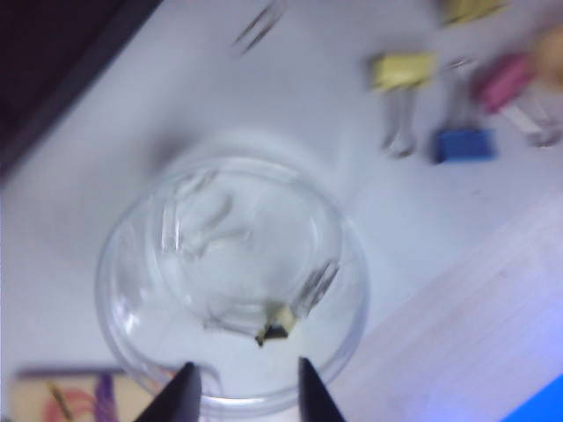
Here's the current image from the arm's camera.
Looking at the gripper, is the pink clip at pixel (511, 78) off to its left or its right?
Right
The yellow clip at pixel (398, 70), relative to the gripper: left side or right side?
Right
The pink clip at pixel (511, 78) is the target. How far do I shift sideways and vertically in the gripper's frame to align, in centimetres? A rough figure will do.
11 centimetres to the right / 4 centimetres up
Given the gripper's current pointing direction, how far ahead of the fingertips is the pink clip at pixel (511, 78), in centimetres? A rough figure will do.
13 centimetres
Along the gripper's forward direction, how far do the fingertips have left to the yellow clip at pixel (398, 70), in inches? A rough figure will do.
5 inches
